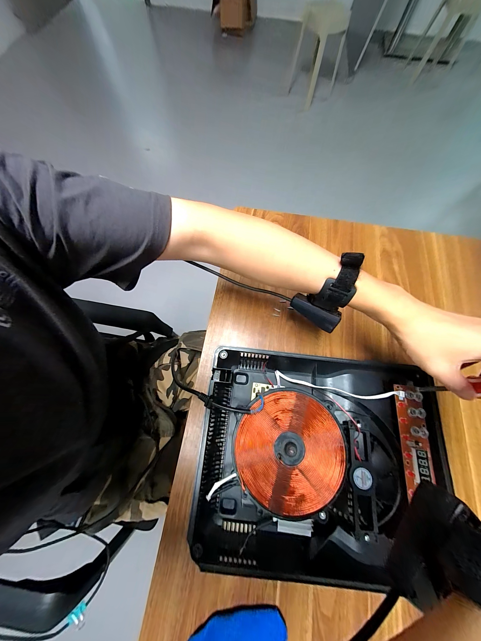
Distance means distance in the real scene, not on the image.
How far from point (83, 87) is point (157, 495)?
4.928 ft

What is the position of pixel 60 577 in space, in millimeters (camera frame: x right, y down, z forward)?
(-330, 473, 377)

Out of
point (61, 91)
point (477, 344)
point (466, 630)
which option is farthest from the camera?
point (61, 91)

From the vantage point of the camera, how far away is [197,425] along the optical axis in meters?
0.345

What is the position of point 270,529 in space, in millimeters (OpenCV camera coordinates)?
(41, 294, 288)

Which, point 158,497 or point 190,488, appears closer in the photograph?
point 190,488

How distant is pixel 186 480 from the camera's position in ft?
1.042

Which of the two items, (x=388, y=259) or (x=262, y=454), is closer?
(x=262, y=454)

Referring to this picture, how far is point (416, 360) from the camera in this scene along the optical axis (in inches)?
9.11

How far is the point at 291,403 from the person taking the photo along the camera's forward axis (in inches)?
12.05

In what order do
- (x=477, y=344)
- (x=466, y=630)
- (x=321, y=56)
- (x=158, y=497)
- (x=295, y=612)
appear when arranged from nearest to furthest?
1. (x=466, y=630)
2. (x=477, y=344)
3. (x=295, y=612)
4. (x=158, y=497)
5. (x=321, y=56)

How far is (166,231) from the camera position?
22.0 centimetres

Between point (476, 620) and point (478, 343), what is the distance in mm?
207

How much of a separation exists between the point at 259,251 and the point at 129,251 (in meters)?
0.143

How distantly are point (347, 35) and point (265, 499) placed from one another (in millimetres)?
2556

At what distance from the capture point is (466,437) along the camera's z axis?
1.161 feet

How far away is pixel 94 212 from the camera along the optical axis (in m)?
0.195

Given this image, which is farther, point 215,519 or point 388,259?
point 388,259

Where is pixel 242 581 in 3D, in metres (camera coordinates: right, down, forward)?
(0.002, 0.359, 0.283)

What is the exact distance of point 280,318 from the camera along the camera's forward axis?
1.331 feet

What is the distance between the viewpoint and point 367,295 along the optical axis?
22.9cm

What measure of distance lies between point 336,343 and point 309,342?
5.3 cm

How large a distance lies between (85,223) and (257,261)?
177mm
